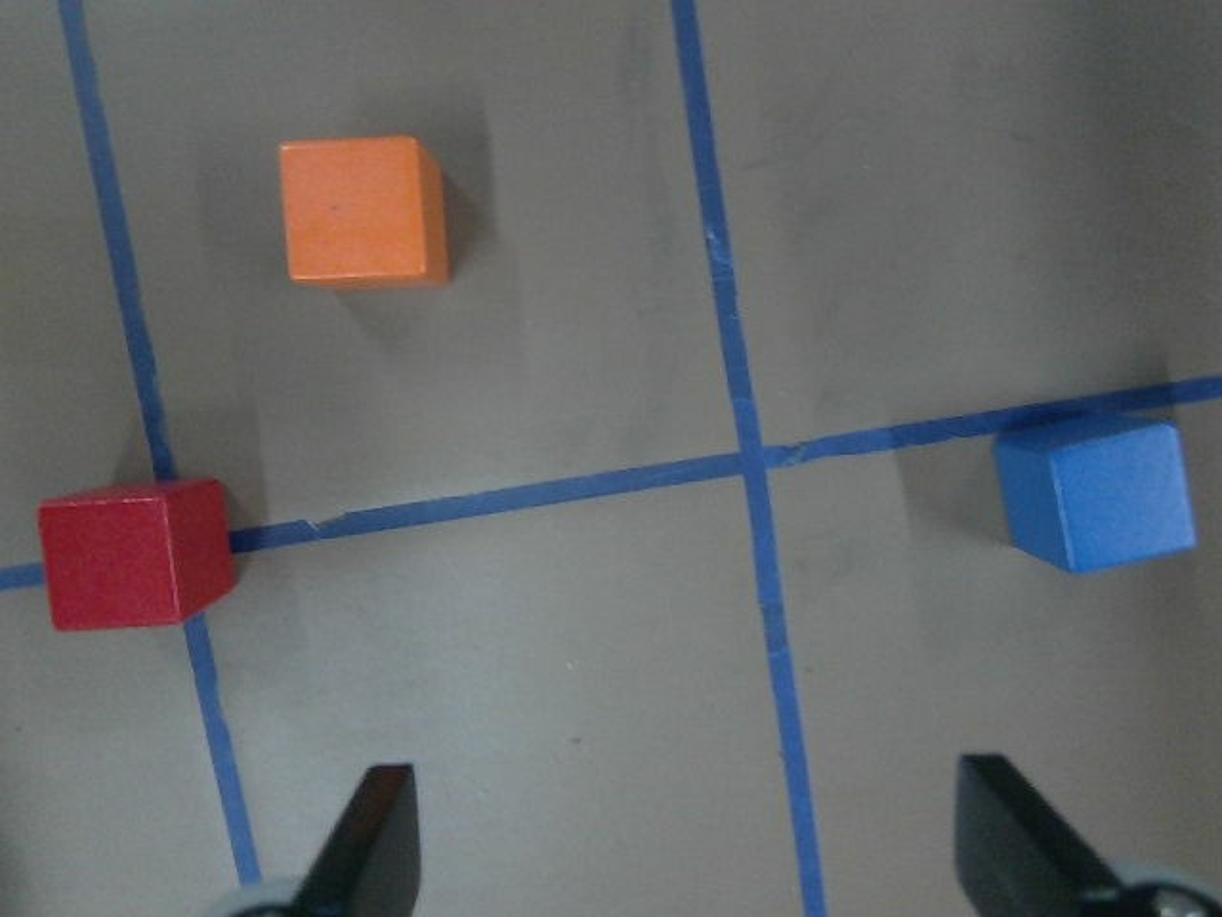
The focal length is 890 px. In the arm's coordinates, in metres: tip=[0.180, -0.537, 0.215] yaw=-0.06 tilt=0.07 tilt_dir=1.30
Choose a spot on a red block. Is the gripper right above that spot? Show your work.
Red block: pixel (138, 554)
Going straight down, the gripper lands at: (637, 570)
Offset right in the picture ≈ -0.185 m
Offset up in the picture ≈ 0.018 m
Picture right, in the arm's axes = (cos(yaw), sin(yaw)) = (cos(-0.06), sin(-0.06)) = (0.998, -0.060)
Picture up, in the arm's axes = (-sin(yaw), cos(yaw)) = (0.060, 0.998)
Move = offset right * picture right + offset up * picture up = -0.185 * (0.998, -0.060) + 0.018 * (0.060, 0.998) = (-0.184, 0.029) m
New position = tip + move = (0.180, -0.537) + (-0.184, 0.029) = (-0.004, -0.508) m
Length of the move = sqrt((-0.184)^2 + 0.029^2) = 0.186 m
Lined up (within 0.02 m)? 0.186 >= 0.02, so no
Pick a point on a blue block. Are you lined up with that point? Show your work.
Blue block: pixel (1093, 486)
Going straight down, the gripper lands at: (637, 570)
Offset right in the picture ≈ 0.169 m
Offset up in the picture ≈ 0.036 m
Picture right, in the arm's axes = (cos(yaw), sin(yaw)) = (cos(-0.06), sin(-0.06)) = (0.998, -0.060)
Picture up, in the arm's axes = (-sin(yaw), cos(yaw)) = (0.060, 0.998)
Move = offset right * picture right + offset up * picture up = 0.169 * (0.998, -0.060) + 0.036 * (0.060, 0.998) = (0.171, 0.026) m
New position = tip + move = (0.180, -0.537) + (0.171, 0.026) = (0.351, -0.511) m
Length of the move = sqrt(0.171^2 + 0.026^2) = 0.173 m
Lined up (within 0.02 m)? 0.173 >= 0.02, so no
